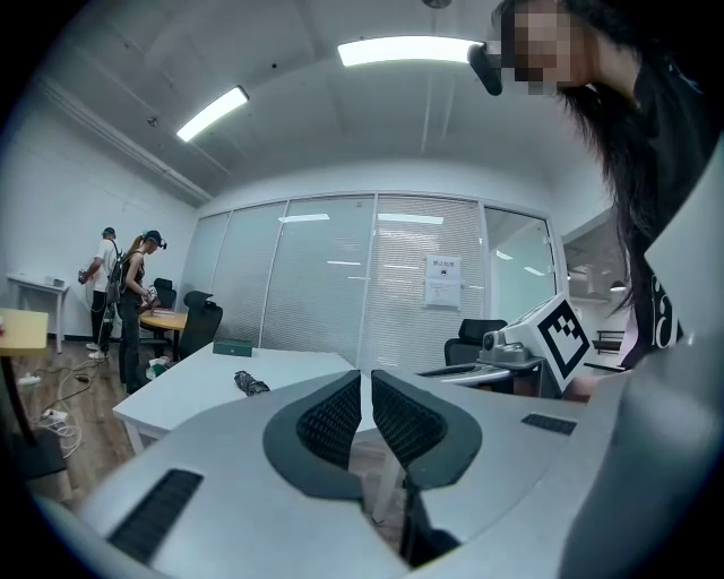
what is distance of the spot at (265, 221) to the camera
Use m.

1.891

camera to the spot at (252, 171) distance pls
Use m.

2.126

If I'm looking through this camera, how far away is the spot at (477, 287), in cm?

135.4

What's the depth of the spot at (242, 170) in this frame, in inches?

86.2

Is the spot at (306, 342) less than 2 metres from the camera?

Yes

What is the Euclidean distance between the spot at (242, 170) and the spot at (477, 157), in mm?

3515

